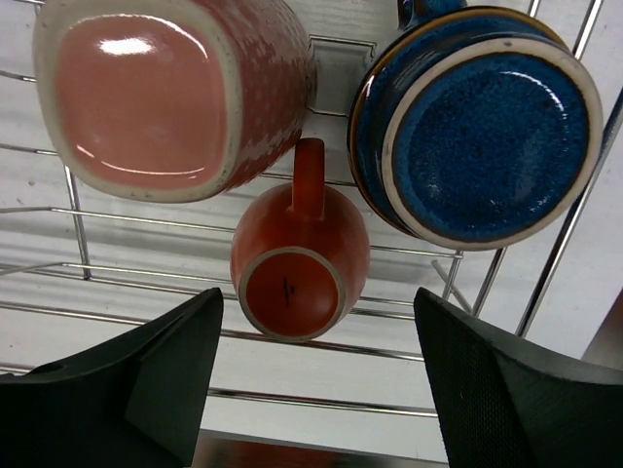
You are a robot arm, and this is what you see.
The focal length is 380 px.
### relative to the blue cup seen at (x=482, y=121), is the pink cup seen at (x=164, y=88) left or right in the picture?
Left

### Camera-relative depth: does the blue cup seen at (x=482, y=121) move closer or farther to get to the orange cup seen at (x=298, y=268)?
Farther

### Which way along the image's horizontal axis does the orange cup seen at (x=298, y=268) need to go to meet the blue cup seen at (x=482, y=121)? Reply with left or right.
Right

